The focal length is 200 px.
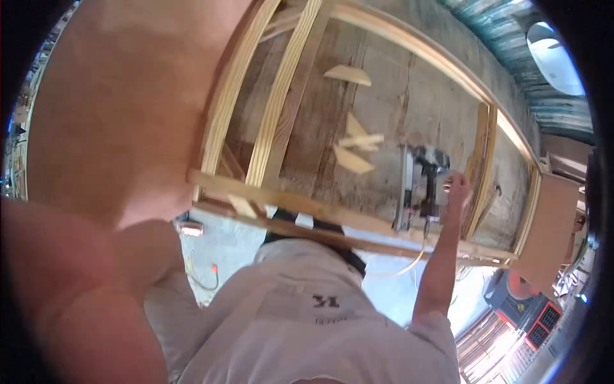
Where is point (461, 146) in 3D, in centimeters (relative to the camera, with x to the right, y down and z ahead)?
(66.7, -21.4, 59.9)

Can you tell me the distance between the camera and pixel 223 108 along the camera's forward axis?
16.89 inches

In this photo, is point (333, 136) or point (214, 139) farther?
point (333, 136)

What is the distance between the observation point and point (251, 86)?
0.518m

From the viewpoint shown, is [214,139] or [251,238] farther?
[251,238]

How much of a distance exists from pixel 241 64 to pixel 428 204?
0.667 meters

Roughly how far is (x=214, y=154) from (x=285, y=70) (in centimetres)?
28.1

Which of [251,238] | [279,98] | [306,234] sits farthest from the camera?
[251,238]

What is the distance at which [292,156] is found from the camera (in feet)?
1.875

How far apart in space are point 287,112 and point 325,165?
20.5 centimetres

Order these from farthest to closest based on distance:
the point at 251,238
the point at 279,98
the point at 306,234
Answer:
the point at 251,238
the point at 306,234
the point at 279,98

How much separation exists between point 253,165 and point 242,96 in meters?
0.242

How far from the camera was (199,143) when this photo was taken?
470 millimetres

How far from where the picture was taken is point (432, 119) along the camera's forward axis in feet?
1.863

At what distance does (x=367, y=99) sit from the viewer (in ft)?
1.777

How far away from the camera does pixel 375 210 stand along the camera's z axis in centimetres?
62.0

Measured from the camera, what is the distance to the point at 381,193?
60.8 cm

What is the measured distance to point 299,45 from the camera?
0.406m

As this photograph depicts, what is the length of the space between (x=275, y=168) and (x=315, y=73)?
1.082 feet

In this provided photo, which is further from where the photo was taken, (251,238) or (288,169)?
(251,238)

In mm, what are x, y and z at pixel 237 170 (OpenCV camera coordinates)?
(-189, -77, 546)

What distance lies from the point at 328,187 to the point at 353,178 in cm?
8.5

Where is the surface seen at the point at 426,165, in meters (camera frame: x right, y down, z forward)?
(0.399, -0.102, 0.535)
